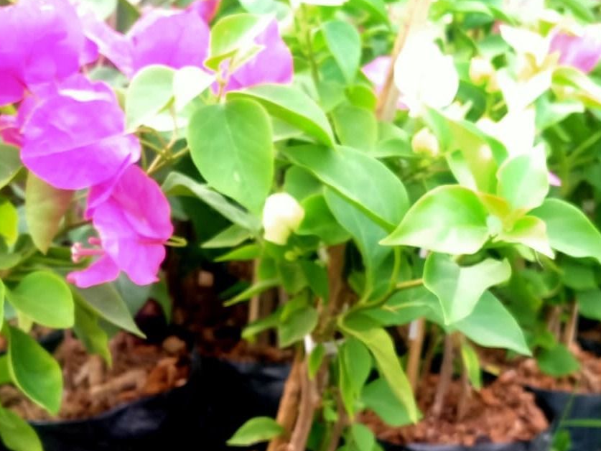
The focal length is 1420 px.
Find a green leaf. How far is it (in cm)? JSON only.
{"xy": [356, 181], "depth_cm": 72.1}
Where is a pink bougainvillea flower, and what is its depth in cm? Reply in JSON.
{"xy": [19, 48], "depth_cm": 67.5}
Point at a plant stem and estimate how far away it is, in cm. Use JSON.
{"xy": [281, 439], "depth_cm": 94.3}
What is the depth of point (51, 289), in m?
0.74
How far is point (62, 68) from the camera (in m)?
0.69
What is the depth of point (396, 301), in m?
0.79
